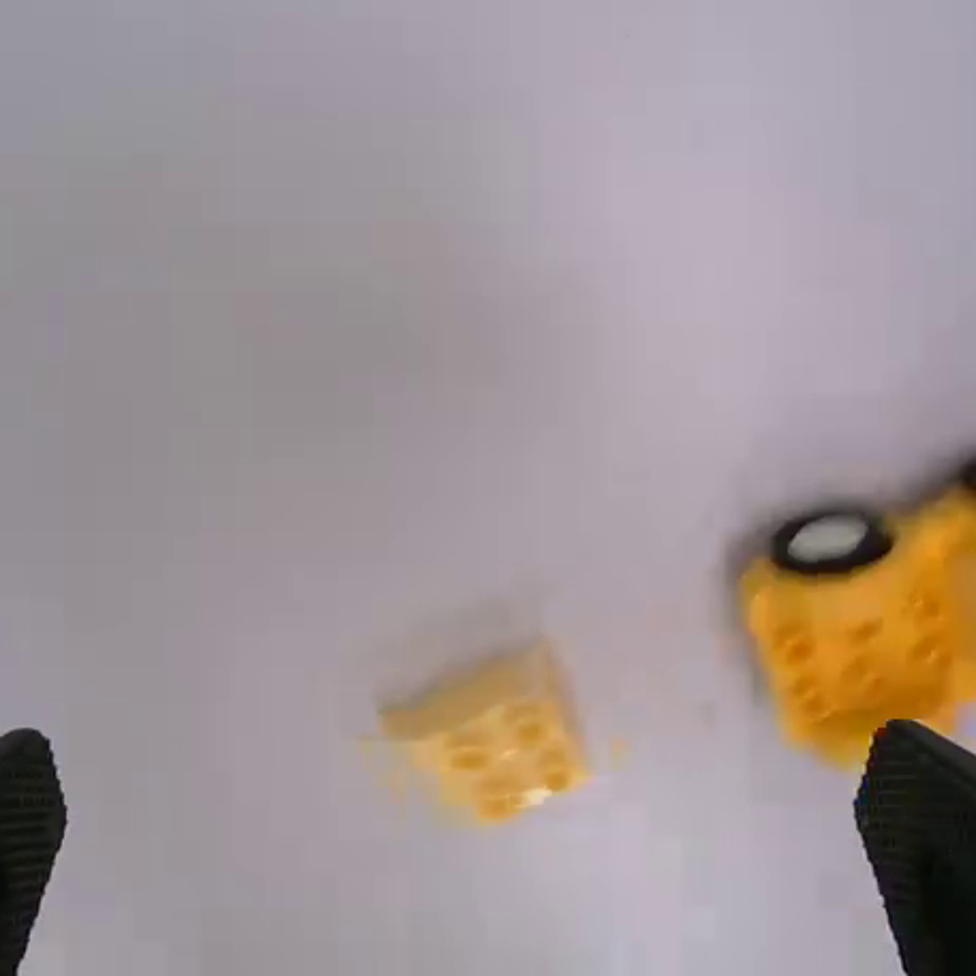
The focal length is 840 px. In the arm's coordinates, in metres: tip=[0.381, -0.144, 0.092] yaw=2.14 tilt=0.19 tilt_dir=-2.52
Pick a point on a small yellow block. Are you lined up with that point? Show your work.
Small yellow block: pixel (491, 730)
Spot straight below the gripper: (467, 485)
Gap right in the image ≈ 0.006 m
Gap up in the image ≈ -0.057 m
Image right, in the arm's axes = (cos(yaw), sin(yaw)) = (cos(2.14), sin(2.14)) = (-0.539, 0.842)
Image up, in the arm's axes = (-sin(yaw), cos(yaw)) = (-0.842, -0.539)
Move = gap right · image right + gap up · image up = 0.006 · (-0.539, 0.842) + (-0.057) · (-0.842, -0.539) = (0.045, 0.036) m
Target = tip + move = (0.381, -0.144) + (0.045, 0.036) = (0.426, -0.108) m
Length of the move = √(0.045² + 0.036²) = 0.058 m
Lined up (within 0.02 m)? 0.058 ≥ 0.02, so no
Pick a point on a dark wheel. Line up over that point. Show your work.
Dark wheel: pixel (829, 542)
Spot straight below the gripper: (467, 485)
Gap right in the image ≈ 0.086 m
Gap up in the image ≈ -0.010 m
Image right, in the arm's axes = (cos(yaw), sin(yaw)) = (cos(2.14), sin(2.14)) = (-0.539, 0.842)
Image up, in the arm's axes = (-sin(yaw), cos(yaw)) = (-0.842, -0.539)
Move = gap right · image right + gap up · image up = 0.086 · (-0.539, 0.842) + (-0.010) · (-0.842, -0.539) = (-0.038, 0.078) m
Target = tip + move = (0.381, -0.144) + (-0.038, 0.078) = (0.343, -0.066) m
Length of the move = √((-0.038)² + 0.078²) = 0.087 m
Already lined up (within 0.02 m)? 0.087 ≥ 0.02, so no
